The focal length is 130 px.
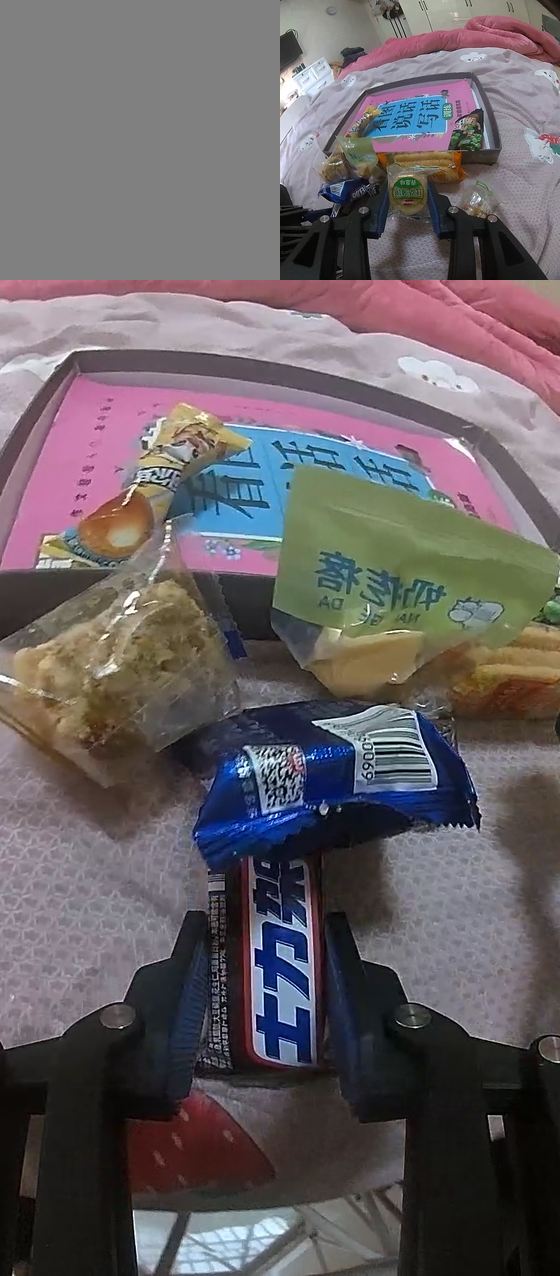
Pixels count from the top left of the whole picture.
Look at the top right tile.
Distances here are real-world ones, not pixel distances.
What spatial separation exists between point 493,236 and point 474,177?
103 mm

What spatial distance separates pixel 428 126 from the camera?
0.730ft

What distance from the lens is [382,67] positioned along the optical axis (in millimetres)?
501

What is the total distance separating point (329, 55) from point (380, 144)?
2295mm

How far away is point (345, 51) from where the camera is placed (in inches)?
63.83

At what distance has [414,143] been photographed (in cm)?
20.7

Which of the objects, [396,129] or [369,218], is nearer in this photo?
[369,218]

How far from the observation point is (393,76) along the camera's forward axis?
0.419m

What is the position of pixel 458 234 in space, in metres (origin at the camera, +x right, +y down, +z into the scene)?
(0.021, 0.048, 0.053)

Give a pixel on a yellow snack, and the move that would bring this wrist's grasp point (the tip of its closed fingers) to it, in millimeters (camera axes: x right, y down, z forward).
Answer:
[365,122], offset (-97, -82, 117)

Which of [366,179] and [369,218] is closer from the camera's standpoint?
[369,218]

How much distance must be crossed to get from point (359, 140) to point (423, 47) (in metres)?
0.680

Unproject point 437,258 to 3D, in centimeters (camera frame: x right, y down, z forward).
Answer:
(2.1, 11.8, 9.3)

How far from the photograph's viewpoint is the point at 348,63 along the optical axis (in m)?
1.511

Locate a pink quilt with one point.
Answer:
(486, 34)

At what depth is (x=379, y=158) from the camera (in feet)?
0.511

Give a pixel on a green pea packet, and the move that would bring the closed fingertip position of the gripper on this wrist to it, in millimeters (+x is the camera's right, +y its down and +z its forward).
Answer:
[468, 131], offset (68, -58, 26)

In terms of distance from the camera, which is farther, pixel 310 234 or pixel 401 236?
pixel 401 236

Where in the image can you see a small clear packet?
(477,200)

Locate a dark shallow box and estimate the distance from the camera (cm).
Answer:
[494, 140], 15.3 cm

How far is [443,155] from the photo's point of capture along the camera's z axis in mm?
138

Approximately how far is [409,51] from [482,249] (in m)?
0.774

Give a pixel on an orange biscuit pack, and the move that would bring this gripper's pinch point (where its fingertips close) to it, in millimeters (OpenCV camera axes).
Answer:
(425, 163), offset (16, -21, 15)
